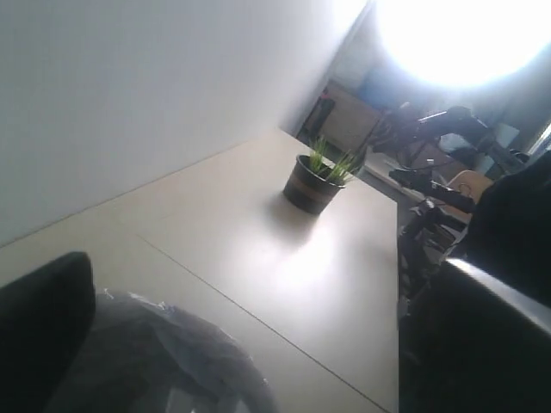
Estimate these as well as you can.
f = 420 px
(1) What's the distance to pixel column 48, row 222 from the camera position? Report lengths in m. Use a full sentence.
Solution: The depth at pixel column 48, row 222 is 0.716 m.
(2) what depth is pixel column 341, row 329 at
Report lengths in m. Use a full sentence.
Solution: As far as I can tell, pixel column 341, row 329 is 0.882 m from the camera.
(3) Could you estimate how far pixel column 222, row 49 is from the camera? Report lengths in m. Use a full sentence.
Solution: As far as I can tell, pixel column 222, row 49 is 0.880 m from the camera.
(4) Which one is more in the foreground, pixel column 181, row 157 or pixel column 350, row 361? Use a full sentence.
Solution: Out of pixel column 181, row 157 and pixel column 350, row 361, closest to the camera is pixel column 350, row 361.
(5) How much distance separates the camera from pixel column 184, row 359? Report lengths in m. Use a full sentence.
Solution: Pixel column 184, row 359 has a depth from the camera of 0.374 m.
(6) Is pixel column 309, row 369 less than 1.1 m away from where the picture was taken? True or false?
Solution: True
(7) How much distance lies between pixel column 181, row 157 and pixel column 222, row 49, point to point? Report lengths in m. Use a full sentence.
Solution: distance from pixel column 181, row 157 to pixel column 222, row 49 is roughly 0.305 m
